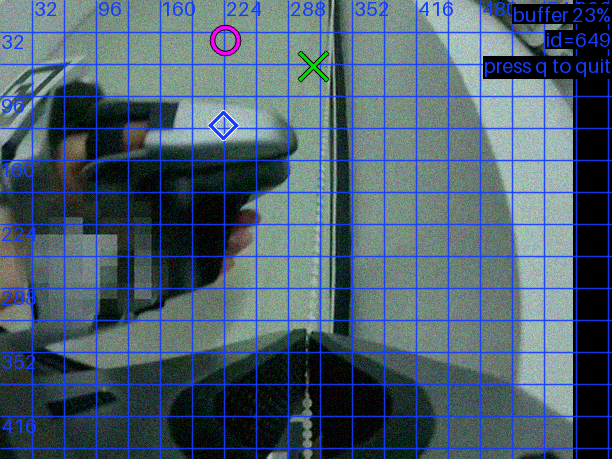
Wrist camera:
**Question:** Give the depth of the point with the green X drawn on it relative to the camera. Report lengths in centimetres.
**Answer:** Approximately 37.2 centimetres.

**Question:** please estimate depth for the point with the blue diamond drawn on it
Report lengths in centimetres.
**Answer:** Approximately 9.7 centimetres.

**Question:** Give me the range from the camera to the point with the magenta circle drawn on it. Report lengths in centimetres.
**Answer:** Approximately 34.7 centimetres.

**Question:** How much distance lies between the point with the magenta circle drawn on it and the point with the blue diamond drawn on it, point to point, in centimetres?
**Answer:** Approximately 42.7 centimetres.

